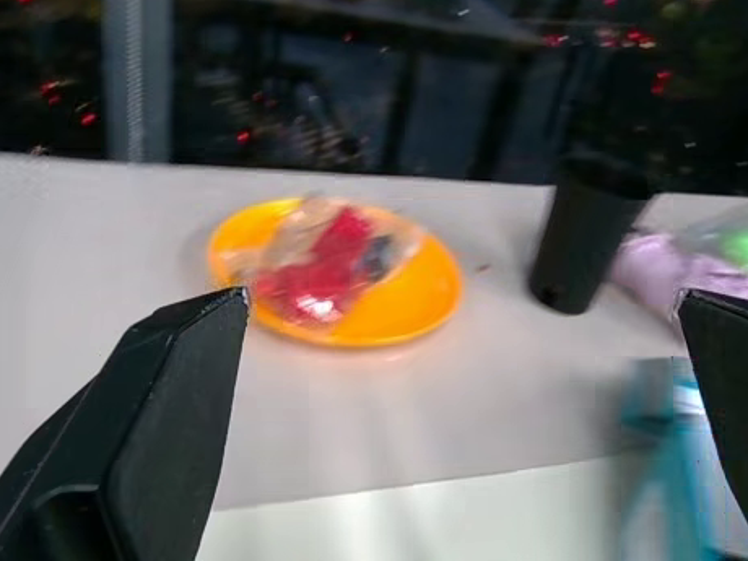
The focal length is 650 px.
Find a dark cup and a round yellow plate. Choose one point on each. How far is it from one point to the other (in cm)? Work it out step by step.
Dark cup: pixel (586, 238), depth ≈ 45.6 cm
Round yellow plate: pixel (413, 303), depth ≈ 44.6 cm
Gap across the image ≈ 13.0 cm
Depth gap = 45.6 − 44.6 = 1.0 cm
Total distance = √(gap across the image² + depth gap²) = √(13.0² + 1.0²) = 13.0 cm
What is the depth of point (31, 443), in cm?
6.4
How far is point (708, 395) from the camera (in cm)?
9.7
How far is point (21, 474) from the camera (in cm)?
6.1
